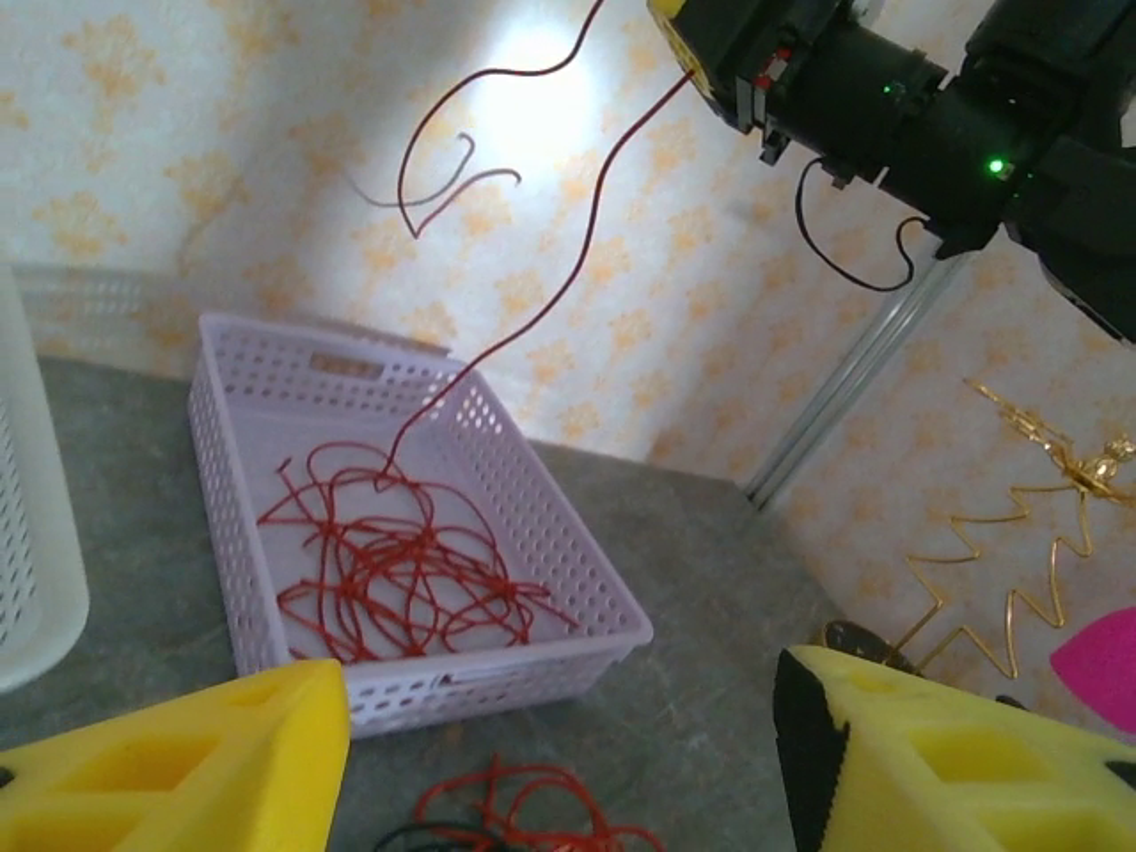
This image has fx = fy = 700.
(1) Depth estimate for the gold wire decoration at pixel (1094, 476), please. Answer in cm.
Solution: 58.4 cm
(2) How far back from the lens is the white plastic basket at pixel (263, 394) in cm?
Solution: 58.6 cm
